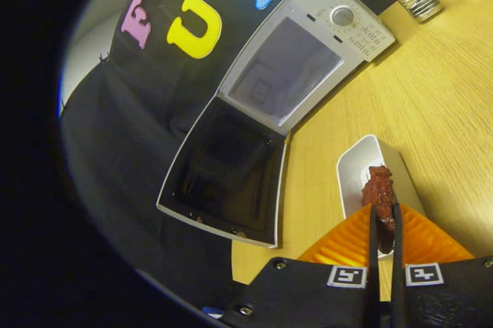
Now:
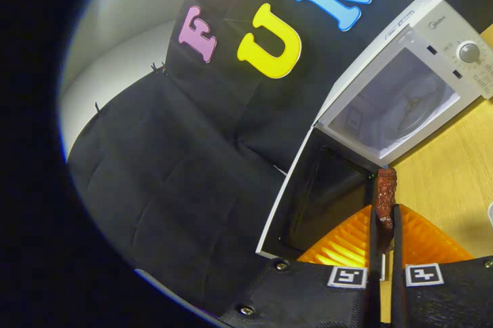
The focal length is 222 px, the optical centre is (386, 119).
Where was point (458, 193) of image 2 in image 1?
[332, 152]
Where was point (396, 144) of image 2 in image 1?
[292, 110]
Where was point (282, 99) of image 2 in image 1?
[205, 78]
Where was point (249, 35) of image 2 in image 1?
[178, 19]
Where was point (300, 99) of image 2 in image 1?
[218, 76]
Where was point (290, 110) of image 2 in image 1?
[212, 89]
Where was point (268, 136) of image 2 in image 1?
[195, 117]
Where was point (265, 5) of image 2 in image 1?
out of view
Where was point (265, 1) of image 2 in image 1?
out of view
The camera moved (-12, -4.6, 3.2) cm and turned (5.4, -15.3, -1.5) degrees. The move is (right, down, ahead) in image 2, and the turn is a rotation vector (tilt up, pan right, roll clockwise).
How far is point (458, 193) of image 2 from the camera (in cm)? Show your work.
Same point in image 1: (332, 152)
Lens distortion: too large to triangulate
Depth by eye ~ 35.7 cm
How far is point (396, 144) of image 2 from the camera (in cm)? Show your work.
Same point in image 1: (292, 110)
Lens distortion: too large to triangulate
Depth by eye ~ 54.8 cm
